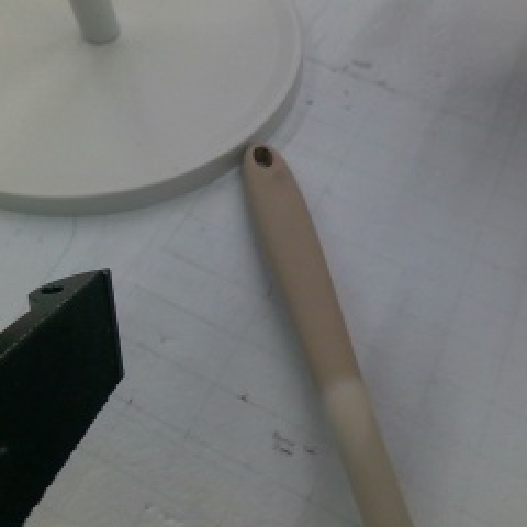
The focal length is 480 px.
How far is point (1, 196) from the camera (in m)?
0.195
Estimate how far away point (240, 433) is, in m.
0.165
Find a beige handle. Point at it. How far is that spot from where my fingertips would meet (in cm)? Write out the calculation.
Where the fingertips would meet: pixel (339, 295), depth ≈ 11.4 cm
Beige handle: pixel (284, 225), depth ≈ 18.7 cm
Forward = object depth − fingertip depth = 18.7 − 11.4 = 7.3 cm
Right of the fingertips ≈ -1.5 cm
Down from the fingertips ≈ -2.2 cm
Total distance = √(forward² + right² + down²) = √(7.3² + (-1.5)² + (-2.2)²) = 7.8 cm
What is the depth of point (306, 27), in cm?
26.9
